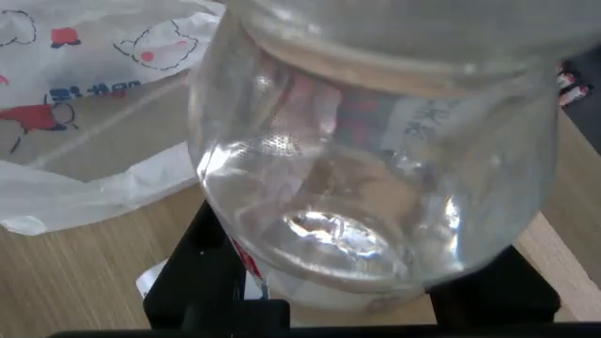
> the depth at the surface at [112, 66] (m)?
About 0.359 m.
> Estimate the camera's range to the surface at [110, 279]. Measure in m.
About 0.298 m.
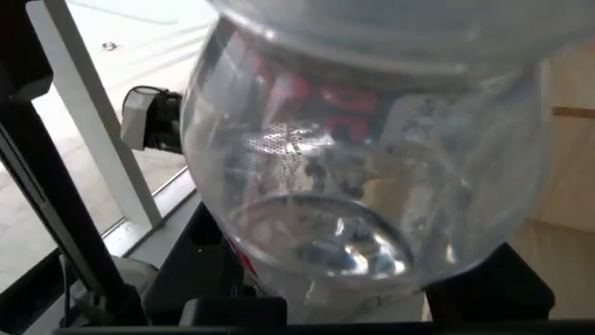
> the depth at the surface at [551, 240] (m)?
About 0.595 m.
> Estimate the camera's range to the surface at [559, 231]. Measure in m.
About 0.613 m.
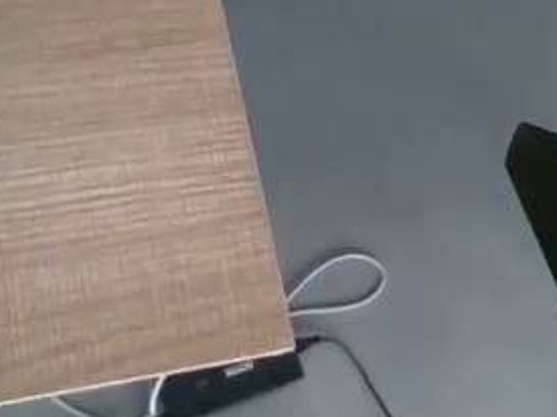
> the depth at the surface at [92, 92] (m)?
About 0.280 m.
> Estimate the camera's range to the surface at [11, 316]. Measure in m.
About 0.245 m.
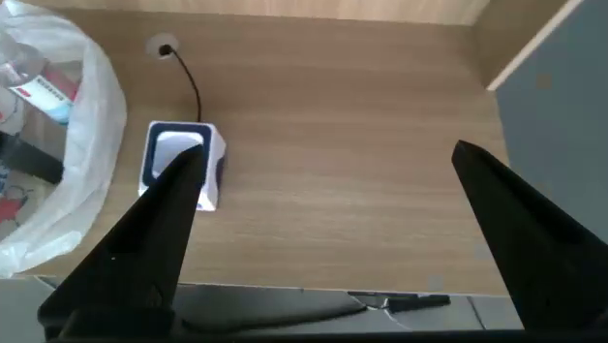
> the depth at the bag at [52, 141] (m)?
About 0.481 m.
> Estimate the camera's range to the surface at [326, 108]. Measure in m.
About 0.524 m.
